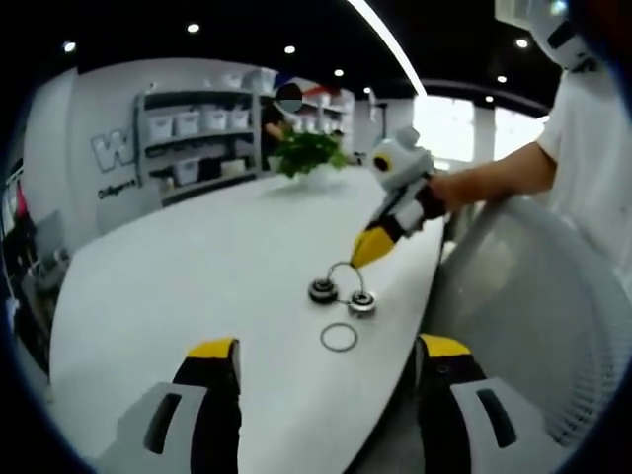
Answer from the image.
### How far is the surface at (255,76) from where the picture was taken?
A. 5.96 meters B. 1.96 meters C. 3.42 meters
B.

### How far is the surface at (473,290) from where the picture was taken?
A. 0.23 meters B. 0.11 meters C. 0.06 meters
A.

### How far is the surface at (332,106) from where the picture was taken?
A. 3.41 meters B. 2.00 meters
A.

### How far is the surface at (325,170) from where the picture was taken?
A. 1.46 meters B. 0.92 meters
B.

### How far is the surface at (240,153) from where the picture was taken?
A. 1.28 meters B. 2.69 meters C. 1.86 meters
B.

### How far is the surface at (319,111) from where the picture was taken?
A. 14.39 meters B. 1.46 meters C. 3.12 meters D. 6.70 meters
C.

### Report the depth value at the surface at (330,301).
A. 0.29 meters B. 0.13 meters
A.

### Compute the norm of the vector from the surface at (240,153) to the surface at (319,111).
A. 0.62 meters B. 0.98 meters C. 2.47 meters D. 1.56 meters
D.

